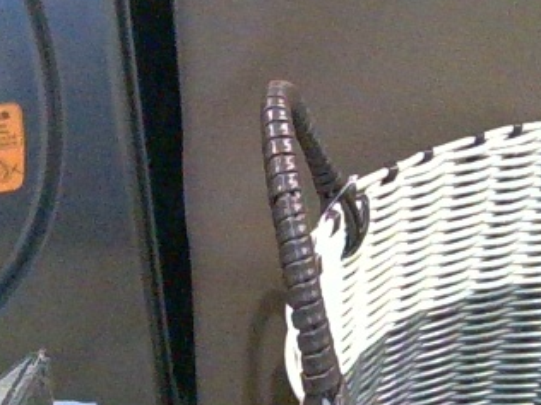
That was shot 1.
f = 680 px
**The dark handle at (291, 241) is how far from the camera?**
About 20.9 centimeters.

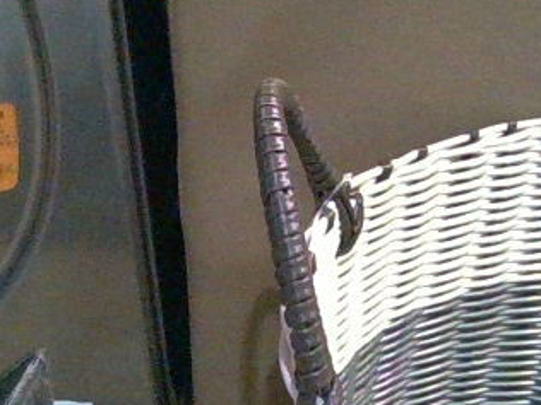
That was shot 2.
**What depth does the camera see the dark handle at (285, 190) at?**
Around 21.4 centimeters.

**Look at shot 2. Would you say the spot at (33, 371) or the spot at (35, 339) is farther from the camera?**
The spot at (35, 339) is deeper.

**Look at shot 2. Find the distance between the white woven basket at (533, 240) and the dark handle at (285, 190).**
Around 29.9 centimeters.

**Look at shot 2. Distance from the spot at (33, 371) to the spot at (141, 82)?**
Looks like 36.0 centimeters.

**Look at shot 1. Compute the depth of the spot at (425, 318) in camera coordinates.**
Maybe 44.6 centimeters.

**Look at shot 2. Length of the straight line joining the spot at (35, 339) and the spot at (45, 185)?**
That's roughly 13.5 centimeters.

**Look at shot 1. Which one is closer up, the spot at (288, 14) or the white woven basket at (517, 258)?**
The closer one is the spot at (288, 14).

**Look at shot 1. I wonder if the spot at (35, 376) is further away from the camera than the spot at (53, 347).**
no

